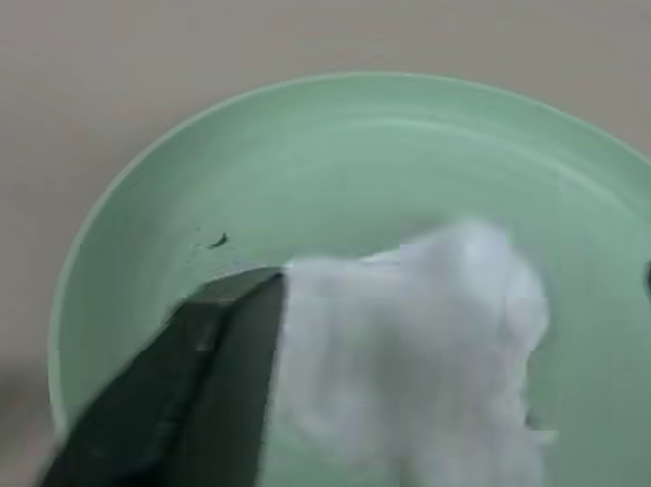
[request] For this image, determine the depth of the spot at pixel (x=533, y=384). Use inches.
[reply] 6.9 in
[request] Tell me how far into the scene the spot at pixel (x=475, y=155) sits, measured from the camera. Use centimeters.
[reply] 22.8 cm
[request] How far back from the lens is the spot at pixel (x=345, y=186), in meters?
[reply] 0.218 m
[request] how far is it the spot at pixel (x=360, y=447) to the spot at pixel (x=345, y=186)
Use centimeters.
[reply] 9.1 cm
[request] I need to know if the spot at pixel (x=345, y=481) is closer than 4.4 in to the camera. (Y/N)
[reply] N
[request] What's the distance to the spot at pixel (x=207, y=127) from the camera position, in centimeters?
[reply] 20.3 cm
